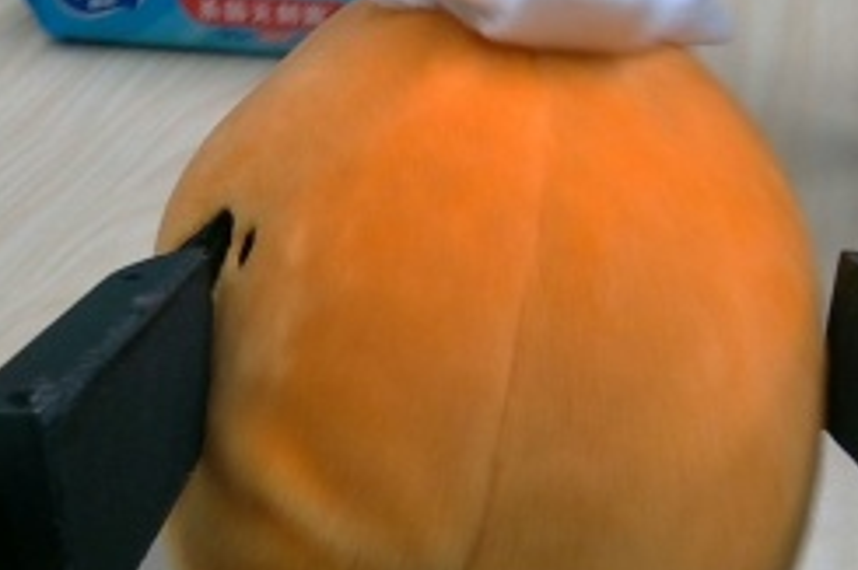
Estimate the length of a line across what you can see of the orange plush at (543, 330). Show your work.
True span: about 7.0 cm
Edges: (218, 330), (817, 330)
Apparent span = 817 - 218 = 599 px
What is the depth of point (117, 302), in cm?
7.6
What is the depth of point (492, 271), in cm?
8.9
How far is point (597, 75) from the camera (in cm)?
10.1
